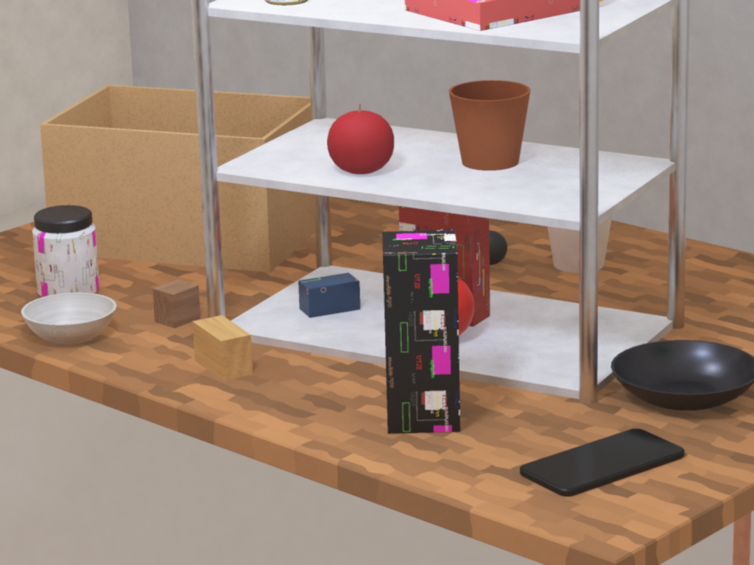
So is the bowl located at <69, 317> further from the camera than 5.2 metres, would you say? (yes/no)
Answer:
No.
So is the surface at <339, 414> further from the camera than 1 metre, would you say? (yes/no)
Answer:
Yes.
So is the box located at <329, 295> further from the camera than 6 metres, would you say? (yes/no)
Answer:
No.
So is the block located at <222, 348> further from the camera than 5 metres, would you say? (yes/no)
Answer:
No.
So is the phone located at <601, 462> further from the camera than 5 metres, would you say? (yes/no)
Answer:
No.
